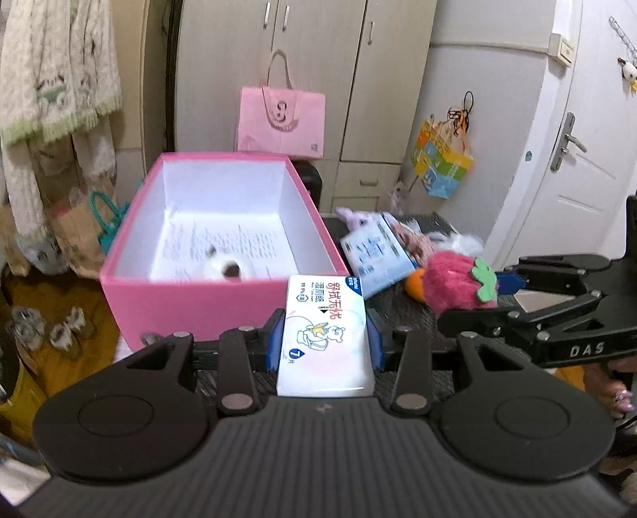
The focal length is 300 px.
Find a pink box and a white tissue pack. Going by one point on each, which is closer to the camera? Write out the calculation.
Pink box: at (191, 303), depth ≈ 21.2 cm
White tissue pack: at (325, 334), depth ≈ 13.0 cm
Compare the depths: 13.0 < 21.2
Answer: white tissue pack
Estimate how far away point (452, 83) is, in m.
1.023
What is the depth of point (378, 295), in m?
0.394
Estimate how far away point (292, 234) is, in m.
0.425
